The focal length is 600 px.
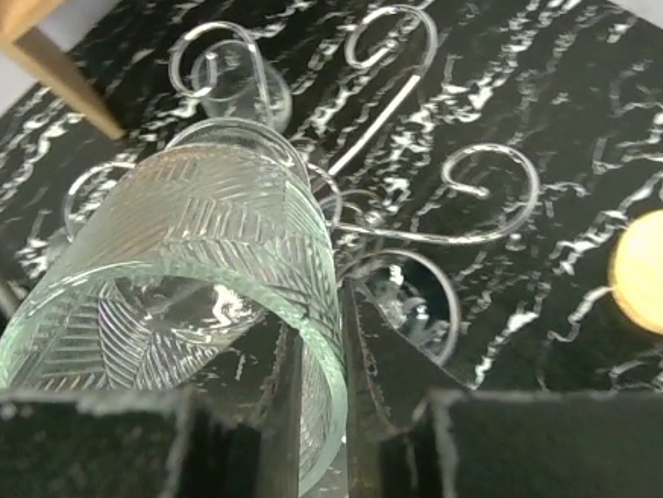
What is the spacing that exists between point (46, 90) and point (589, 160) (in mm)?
732

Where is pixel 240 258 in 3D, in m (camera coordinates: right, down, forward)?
(-0.017, 0.002, 0.110)

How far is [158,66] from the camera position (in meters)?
0.799

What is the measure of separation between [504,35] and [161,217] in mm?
647

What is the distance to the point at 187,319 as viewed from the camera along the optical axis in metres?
0.164

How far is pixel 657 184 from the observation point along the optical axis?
0.580 meters

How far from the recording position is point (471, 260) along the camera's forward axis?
1.995ft

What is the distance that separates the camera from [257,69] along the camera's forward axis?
20.35 inches

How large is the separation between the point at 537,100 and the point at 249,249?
0.601 metres

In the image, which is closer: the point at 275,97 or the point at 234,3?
the point at 275,97

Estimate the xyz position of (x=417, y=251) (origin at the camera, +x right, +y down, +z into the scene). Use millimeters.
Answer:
(91, 2, 626)

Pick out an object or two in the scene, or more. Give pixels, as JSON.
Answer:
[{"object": "glass", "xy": [184, 277]}]

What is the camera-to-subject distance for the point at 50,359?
121 mm

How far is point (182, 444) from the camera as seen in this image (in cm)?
4.0

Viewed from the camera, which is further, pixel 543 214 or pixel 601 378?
pixel 543 214

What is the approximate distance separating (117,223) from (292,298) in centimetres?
4.2

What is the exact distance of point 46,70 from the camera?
25.31 inches

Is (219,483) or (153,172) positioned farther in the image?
(153,172)
